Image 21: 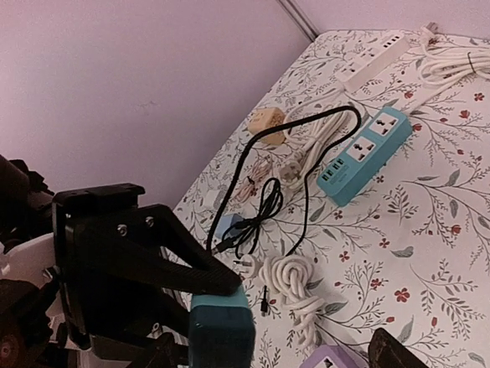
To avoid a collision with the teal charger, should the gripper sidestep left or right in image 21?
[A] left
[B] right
[A]

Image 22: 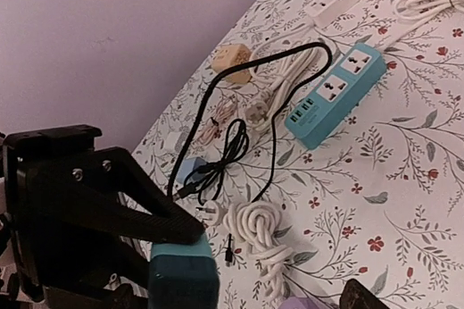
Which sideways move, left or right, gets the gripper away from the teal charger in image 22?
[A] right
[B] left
[B]

